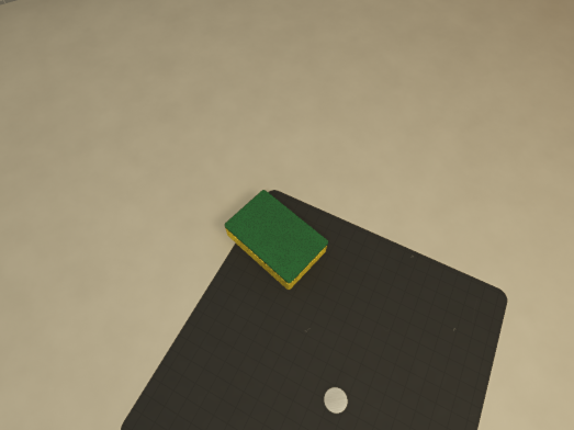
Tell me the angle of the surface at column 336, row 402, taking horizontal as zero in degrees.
0
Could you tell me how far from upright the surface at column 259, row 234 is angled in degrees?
90
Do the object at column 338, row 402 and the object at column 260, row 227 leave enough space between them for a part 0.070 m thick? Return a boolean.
True
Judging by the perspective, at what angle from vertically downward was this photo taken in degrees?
28
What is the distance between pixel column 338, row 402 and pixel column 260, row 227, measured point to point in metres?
0.205
